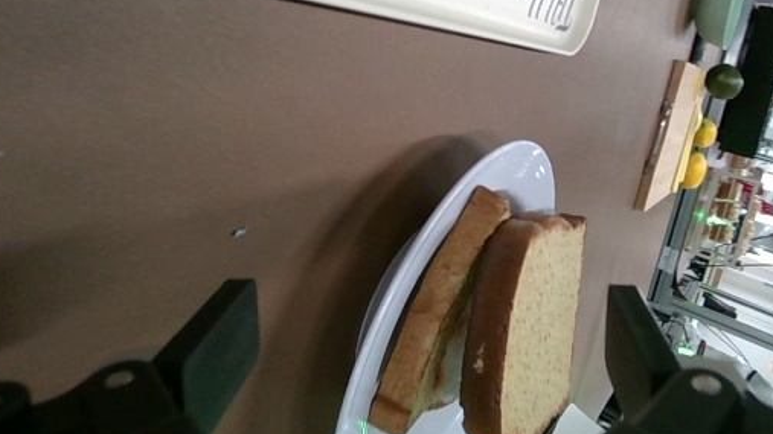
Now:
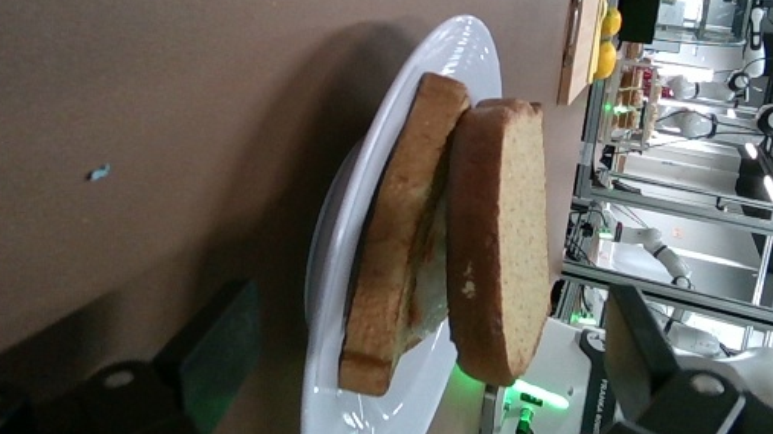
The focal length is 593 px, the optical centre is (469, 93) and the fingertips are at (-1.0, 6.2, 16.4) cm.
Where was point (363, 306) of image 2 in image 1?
[397, 361]
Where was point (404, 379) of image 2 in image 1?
out of view
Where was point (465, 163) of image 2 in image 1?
[494, 264]
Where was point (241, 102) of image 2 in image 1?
[338, 190]
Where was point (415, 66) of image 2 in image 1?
[470, 179]
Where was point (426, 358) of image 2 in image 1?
[449, 424]
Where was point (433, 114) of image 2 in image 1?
[478, 220]
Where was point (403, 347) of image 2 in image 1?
[426, 405]
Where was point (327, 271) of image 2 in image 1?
[372, 327]
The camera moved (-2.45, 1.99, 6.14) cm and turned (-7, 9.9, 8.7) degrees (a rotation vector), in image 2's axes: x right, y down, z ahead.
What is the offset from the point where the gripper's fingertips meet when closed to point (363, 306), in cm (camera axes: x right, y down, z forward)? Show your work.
Match in image 1: (397, 361)
Lens distortion: small
With the camera's turn undone = (397, 361) rotated by (7, -9.9, -8.7) degrees = (332, 300)
Disparity in x = 332 - 363 = -31 px
Pixels from centre = 332 - 469 = -137 px
Depth = (focal length * move right - pixels from centre * move ahead) / disparity = (593 * (-2.45) - (-137) * 6.14) / (-31) = (-1452.85 - (-841.18)) / (-31) = -611.67 / (-31) = 19.7 cm
Right of the camera = (x - centre x) * depth / focal length = (363 - 469) * 19.7 / 593 = -3.5 cm
Down from the camera = (y - centre y) * depth / focal length = (306 - 93) * 19.7 / 593 = 7.1 cm
From the fingertips = (right, down, depth) - fingertips = (-3.5, 7.1, 19.7) - (-1.0, 6.2, 16.4) = (-2.5, 0.9, 3.3) cm
Is that point where the fingertips would close? no
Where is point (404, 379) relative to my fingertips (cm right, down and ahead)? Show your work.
Match in image 1: out of view, so can't triangulate
Estimated depth ~ 29.0 cm
Right of the camera = (x - centre x) * depth / focal length = (404 - 469) * 29.0 / 593 = -3.2 cm
Down from the camera = (y - centre y) * depth / focal length = (379 - 93) * 29.0 / 593 = 14.0 cm
From the fingertips = (right, down, depth) - fingertips = (-3.2, 14.0, 29.0) - (-1.0, 6.2, 16.4) = (-2.2, 7.8, 12.6) cm
Is that point where the fingertips would close? no
